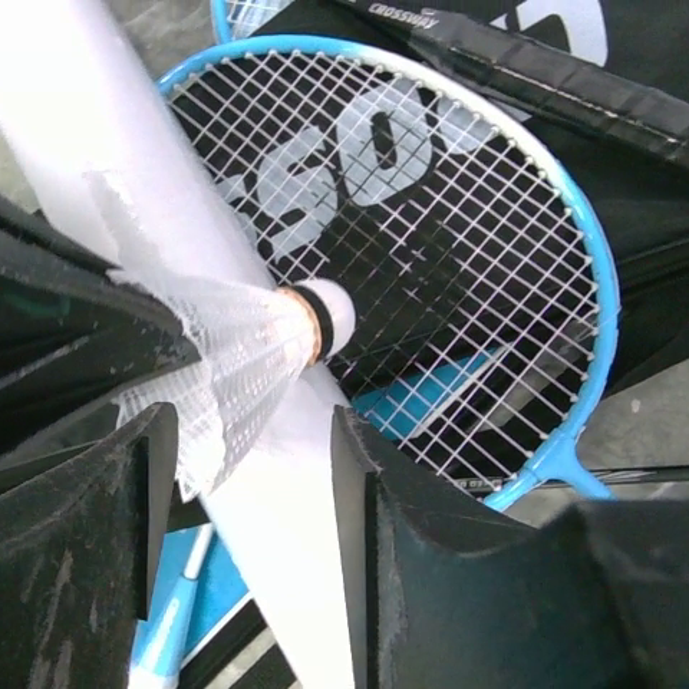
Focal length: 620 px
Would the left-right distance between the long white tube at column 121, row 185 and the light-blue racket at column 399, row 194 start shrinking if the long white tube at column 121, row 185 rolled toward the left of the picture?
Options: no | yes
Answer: no
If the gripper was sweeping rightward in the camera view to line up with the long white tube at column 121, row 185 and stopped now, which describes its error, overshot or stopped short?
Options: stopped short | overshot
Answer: overshot
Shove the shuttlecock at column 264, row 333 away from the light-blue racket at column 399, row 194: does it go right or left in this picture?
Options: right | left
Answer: left
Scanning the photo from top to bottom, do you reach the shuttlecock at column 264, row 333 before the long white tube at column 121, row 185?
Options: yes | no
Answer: no
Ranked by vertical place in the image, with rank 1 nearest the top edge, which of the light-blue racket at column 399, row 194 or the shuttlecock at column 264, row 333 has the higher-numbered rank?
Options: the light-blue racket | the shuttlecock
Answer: the shuttlecock
